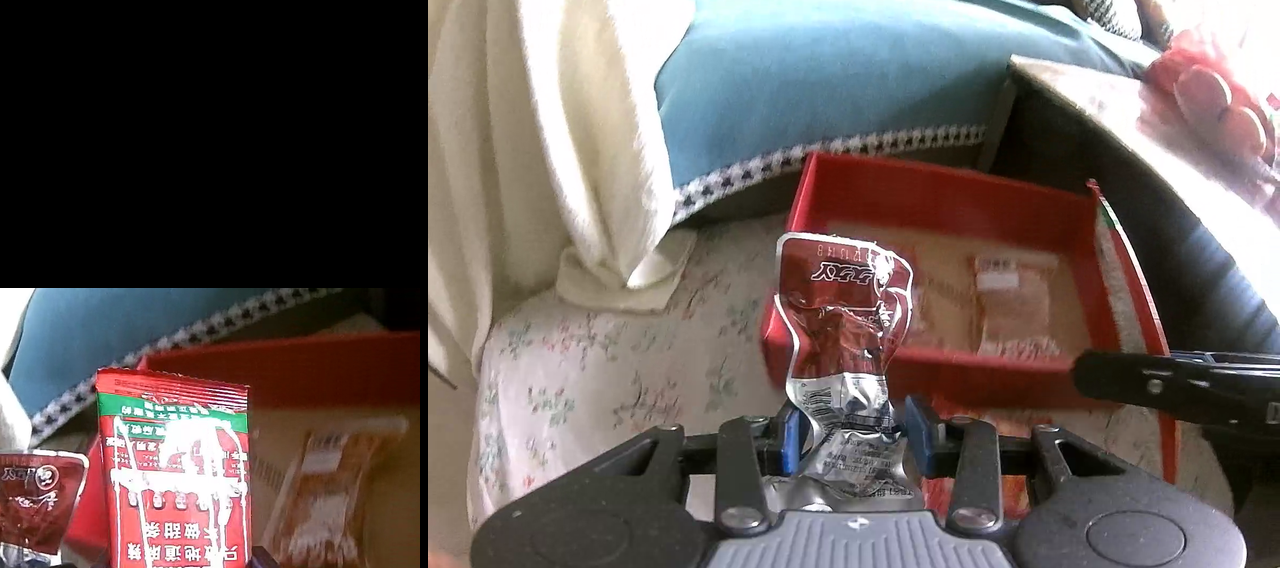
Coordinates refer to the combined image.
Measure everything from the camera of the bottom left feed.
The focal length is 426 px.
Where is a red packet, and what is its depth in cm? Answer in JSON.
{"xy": [179, 517], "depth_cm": 11.8}
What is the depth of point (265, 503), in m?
0.303
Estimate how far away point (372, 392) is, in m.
0.298
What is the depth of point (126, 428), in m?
0.117
